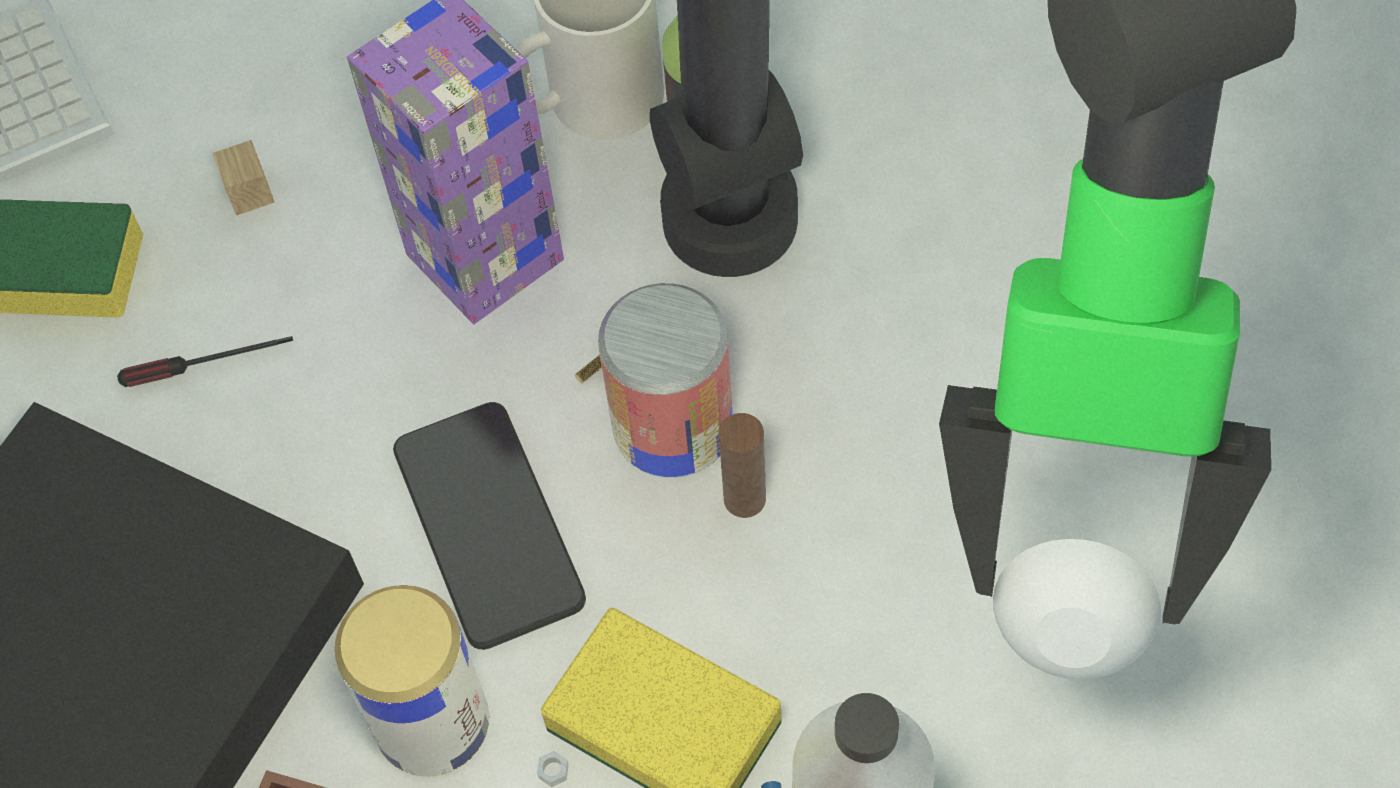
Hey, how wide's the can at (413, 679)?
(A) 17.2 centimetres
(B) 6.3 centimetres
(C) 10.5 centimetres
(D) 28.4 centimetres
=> B
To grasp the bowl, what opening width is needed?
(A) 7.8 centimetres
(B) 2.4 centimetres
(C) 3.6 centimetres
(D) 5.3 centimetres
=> A
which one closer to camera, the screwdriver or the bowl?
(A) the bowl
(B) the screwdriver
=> A
